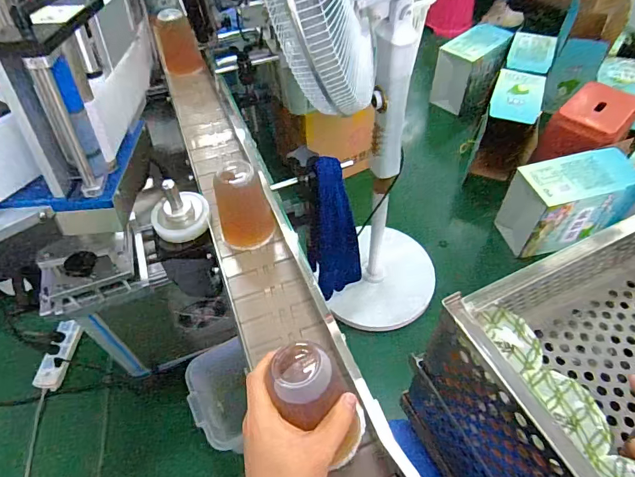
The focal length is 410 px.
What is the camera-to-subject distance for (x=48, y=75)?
0.460 m

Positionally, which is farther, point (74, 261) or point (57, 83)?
point (74, 261)

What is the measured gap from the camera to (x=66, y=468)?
3.837ft

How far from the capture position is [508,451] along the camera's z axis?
0.421 meters

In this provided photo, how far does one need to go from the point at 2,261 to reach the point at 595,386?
175.3cm

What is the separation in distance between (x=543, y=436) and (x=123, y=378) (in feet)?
4.205

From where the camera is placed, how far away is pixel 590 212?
4.774ft

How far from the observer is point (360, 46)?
0.800 meters

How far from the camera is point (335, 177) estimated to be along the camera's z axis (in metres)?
0.708

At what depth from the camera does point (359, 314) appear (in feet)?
4.846

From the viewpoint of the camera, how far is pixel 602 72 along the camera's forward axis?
6.820ft

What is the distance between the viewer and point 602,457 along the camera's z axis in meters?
0.380

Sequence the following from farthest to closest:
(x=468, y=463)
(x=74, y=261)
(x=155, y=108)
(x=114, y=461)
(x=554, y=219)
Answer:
(x=554, y=219) > (x=114, y=461) > (x=155, y=108) > (x=74, y=261) > (x=468, y=463)

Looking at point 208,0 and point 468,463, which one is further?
point 208,0

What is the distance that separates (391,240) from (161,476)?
41.29 inches

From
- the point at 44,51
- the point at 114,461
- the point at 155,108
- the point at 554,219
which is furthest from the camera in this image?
the point at 554,219

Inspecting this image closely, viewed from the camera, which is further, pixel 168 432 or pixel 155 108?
pixel 168 432

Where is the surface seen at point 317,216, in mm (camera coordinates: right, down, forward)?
(0, -39, 737)

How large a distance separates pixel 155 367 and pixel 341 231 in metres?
0.761

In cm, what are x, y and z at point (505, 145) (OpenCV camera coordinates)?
(80.0, -39.6, 174.6)

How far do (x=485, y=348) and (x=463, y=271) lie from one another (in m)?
1.448

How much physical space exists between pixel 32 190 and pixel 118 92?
20.6 centimetres

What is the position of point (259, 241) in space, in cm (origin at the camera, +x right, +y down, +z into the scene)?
(-8.9, 0.5, 63.9)
